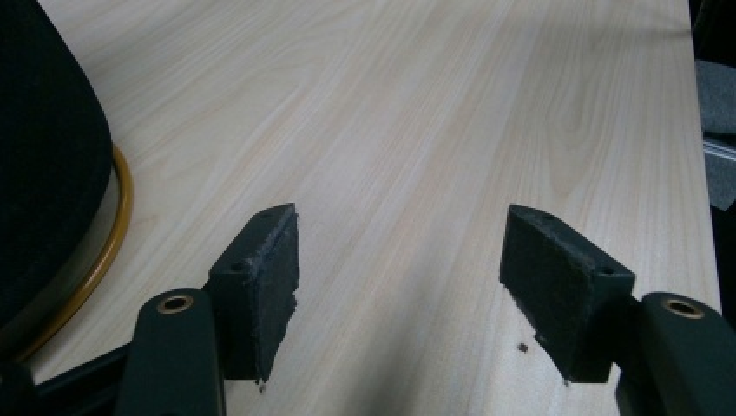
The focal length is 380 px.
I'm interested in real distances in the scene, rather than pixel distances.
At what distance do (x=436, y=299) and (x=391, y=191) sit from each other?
0.057 meters

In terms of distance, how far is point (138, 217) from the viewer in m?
0.168

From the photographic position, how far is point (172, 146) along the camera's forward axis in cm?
19.5

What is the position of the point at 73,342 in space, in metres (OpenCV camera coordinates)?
(-0.106, 0.049, 0.136)

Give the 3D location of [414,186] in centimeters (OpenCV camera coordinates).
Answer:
(2.3, -1.0, 18.4)

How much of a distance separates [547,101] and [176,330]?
0.771 ft

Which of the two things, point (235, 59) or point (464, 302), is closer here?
point (464, 302)

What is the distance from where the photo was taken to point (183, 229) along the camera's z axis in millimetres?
165

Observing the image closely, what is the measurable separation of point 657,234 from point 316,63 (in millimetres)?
210

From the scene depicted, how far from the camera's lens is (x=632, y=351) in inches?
2.67

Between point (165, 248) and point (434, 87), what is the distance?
17.3cm

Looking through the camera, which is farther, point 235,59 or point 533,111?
point 235,59

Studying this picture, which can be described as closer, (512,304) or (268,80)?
(512,304)

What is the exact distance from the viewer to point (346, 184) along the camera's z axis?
0.603 feet

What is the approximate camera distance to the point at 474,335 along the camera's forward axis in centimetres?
14.2

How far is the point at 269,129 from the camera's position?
20.5 centimetres

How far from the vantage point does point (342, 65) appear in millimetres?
242
